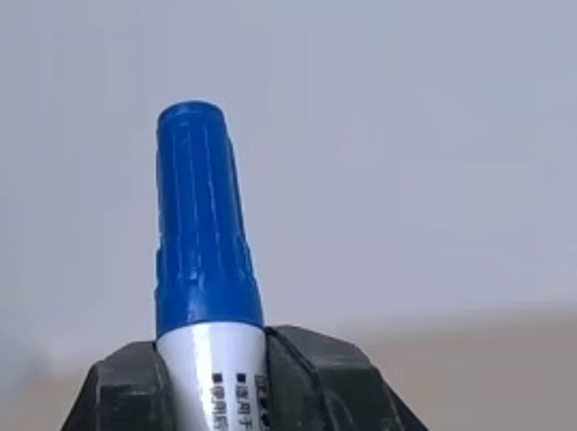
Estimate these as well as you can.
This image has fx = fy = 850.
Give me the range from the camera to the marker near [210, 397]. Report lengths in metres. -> 0.088
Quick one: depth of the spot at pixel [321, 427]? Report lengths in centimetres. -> 7.3
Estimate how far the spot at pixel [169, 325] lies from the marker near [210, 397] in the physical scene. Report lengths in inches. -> 0.5
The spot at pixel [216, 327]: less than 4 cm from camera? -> no
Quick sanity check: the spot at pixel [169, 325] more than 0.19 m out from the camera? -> no
